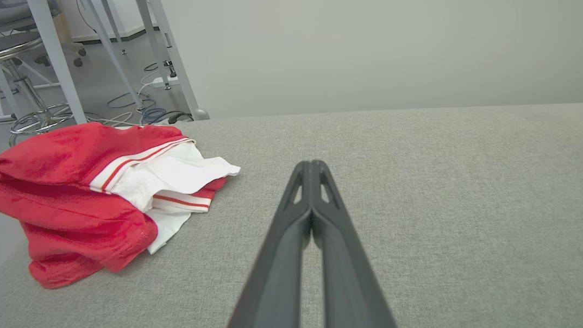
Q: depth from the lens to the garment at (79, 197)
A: 25.8cm
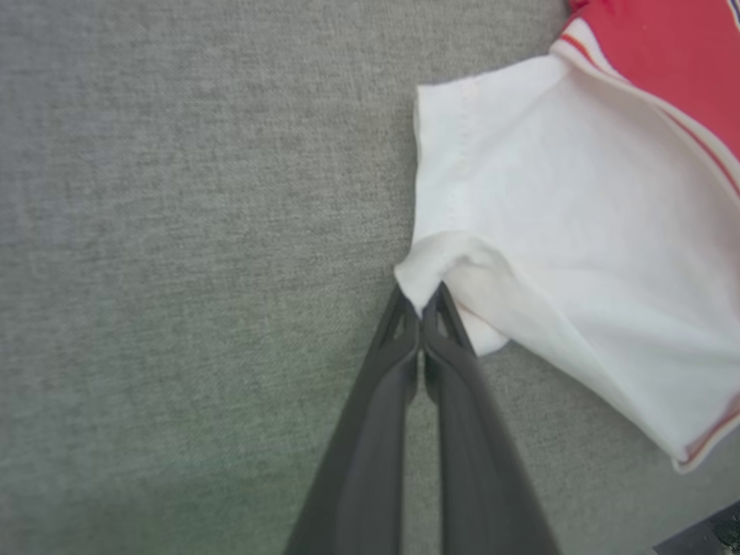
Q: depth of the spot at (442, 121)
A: 10.0cm
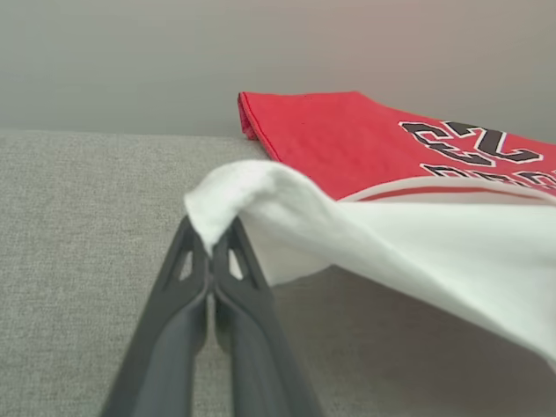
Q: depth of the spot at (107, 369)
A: 16.5cm
